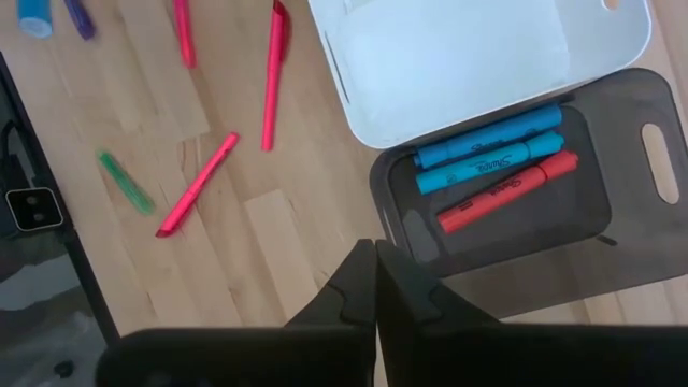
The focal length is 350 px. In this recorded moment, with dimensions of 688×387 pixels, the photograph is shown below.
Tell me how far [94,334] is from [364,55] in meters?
0.426

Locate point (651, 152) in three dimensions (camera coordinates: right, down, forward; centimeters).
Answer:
(22.0, -3.2, 24.3)

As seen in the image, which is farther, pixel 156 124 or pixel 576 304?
pixel 156 124

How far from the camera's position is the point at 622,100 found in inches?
9.87

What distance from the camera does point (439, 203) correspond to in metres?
0.322

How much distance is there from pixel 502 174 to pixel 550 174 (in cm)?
3.7

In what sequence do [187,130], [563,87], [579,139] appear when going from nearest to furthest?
[563,87] < [579,139] < [187,130]

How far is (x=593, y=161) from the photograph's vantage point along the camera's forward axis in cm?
29.8

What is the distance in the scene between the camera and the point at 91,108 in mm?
364

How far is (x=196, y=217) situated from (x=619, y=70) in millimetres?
379

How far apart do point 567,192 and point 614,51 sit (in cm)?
12.0

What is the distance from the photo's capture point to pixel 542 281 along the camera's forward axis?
31.5 cm

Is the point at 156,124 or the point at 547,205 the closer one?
the point at 547,205

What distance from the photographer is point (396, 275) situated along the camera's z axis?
0.079 m

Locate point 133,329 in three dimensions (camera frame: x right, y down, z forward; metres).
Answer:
(-0.232, 0.149, 0.387)

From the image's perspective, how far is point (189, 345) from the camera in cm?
3.5

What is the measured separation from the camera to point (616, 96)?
0.253 metres

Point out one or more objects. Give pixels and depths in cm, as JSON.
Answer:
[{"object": "dark bin", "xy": [622, 219], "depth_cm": 29.1}, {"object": "red marker", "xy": [507, 192], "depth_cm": 29.3}, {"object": "white bin", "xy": [472, 54], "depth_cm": 30.3}]
